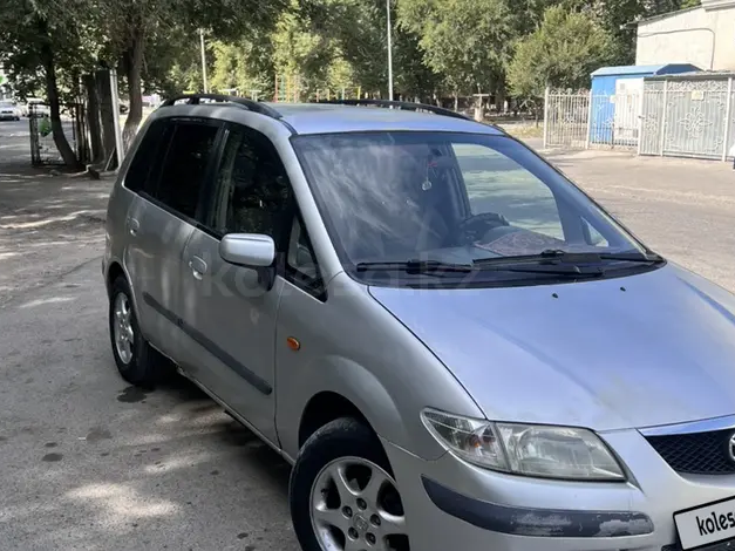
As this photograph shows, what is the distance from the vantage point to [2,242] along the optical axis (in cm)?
1109

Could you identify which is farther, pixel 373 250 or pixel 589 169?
pixel 589 169

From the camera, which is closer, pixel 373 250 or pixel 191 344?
pixel 373 250

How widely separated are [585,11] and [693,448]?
4476 cm

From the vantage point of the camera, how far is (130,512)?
3.60 meters

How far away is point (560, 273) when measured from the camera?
3.14 m

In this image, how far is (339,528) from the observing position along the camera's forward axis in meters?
2.89

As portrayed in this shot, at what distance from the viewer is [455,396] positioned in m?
2.42

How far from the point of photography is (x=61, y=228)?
12.7 m

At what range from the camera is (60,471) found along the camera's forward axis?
13.2ft

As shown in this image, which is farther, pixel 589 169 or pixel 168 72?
pixel 168 72

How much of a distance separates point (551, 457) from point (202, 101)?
126 inches

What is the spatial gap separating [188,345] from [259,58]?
56.7 meters

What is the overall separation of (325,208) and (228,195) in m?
0.83

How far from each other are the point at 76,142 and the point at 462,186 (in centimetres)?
2154

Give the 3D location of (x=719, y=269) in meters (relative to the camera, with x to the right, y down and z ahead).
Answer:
(3.80, -0.07, 8.77)

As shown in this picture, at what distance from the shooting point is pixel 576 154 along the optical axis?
25.4 metres

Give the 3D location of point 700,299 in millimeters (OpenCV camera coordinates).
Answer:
(1313, 95, 3201)

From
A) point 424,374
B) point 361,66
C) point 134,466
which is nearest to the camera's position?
point 424,374

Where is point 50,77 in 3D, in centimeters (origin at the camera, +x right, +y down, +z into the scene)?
(-865, -540, 2160)

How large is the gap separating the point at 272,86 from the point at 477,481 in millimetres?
63800

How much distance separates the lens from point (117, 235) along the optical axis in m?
5.21

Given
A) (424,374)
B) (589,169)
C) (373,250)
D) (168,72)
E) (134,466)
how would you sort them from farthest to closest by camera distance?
(168,72)
(589,169)
(134,466)
(373,250)
(424,374)
